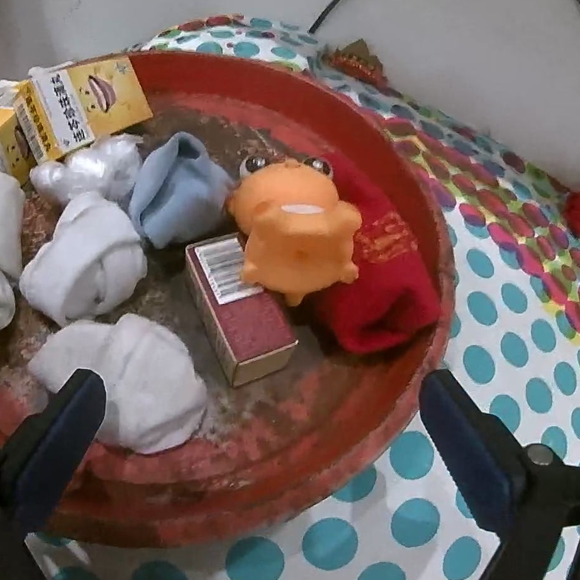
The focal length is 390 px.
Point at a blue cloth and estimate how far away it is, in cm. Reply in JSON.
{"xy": [182, 189], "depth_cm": 16.6}
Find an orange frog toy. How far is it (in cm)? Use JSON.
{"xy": [287, 207], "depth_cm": 15.3}
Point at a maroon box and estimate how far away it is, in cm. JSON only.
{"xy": [245, 320], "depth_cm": 15.7}
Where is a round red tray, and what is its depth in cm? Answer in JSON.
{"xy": [280, 442], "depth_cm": 15.6}
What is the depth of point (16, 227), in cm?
16.9
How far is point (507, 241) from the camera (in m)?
0.255
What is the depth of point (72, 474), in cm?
7.9
